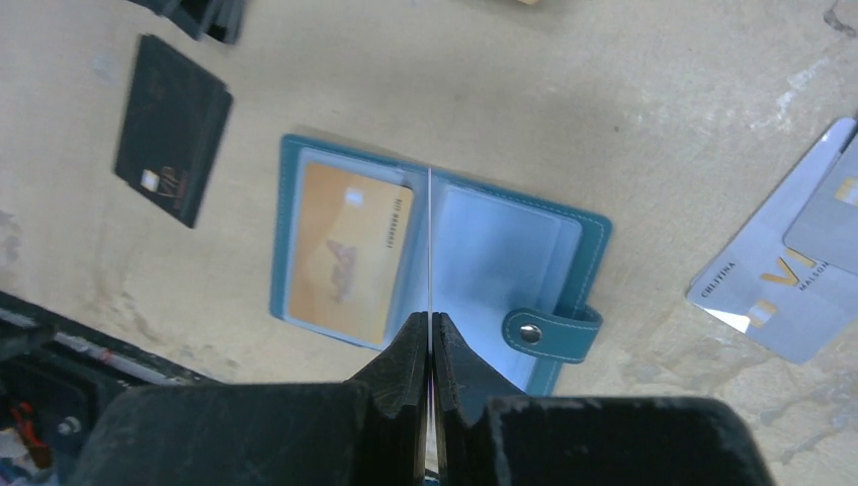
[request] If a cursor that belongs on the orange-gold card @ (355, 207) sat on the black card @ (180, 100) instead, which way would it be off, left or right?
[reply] left
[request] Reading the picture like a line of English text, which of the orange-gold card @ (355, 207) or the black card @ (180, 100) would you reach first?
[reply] the black card
